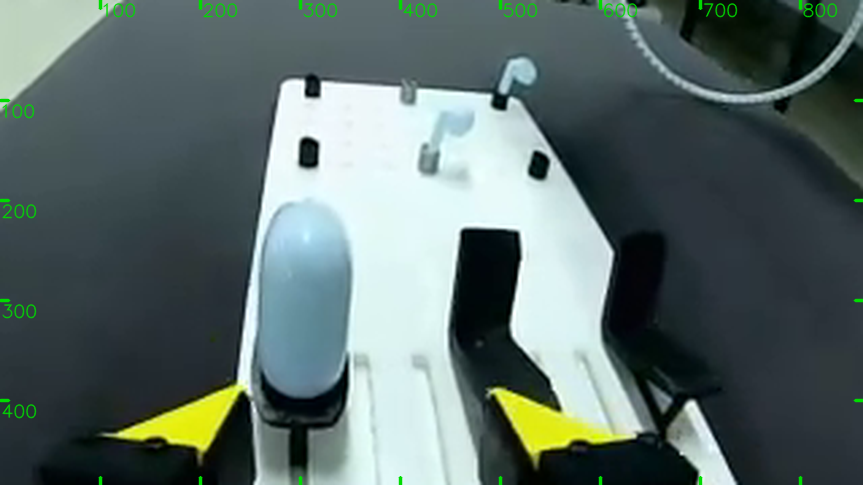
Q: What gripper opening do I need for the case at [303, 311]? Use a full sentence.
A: Edge to edge, the case at [303, 311] spans 2.3 cm.
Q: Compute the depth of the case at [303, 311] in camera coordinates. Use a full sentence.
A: The case at [303, 311] appears at a camera distance of 13.4 cm.
